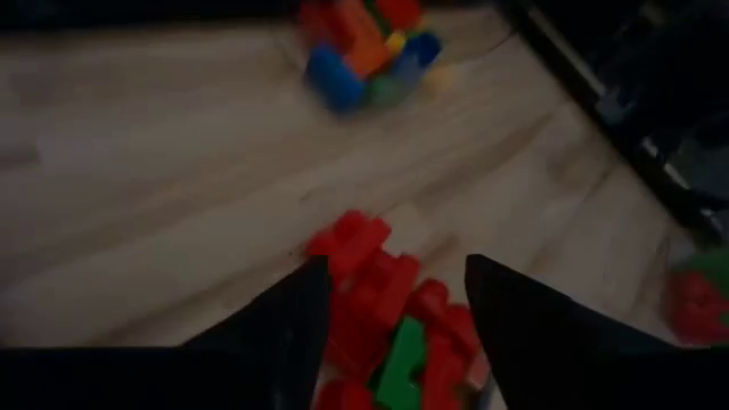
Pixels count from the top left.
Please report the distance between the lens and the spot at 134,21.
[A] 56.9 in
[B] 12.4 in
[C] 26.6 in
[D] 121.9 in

[B]

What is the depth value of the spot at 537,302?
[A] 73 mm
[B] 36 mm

[A]

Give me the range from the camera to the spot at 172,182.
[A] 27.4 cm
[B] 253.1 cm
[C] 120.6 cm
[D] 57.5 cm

[A]

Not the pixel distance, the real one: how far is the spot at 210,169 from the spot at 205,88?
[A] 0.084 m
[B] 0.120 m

[A]

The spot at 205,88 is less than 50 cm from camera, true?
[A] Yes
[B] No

[A]

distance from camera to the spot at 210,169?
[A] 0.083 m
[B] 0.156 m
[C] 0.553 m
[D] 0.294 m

[D]

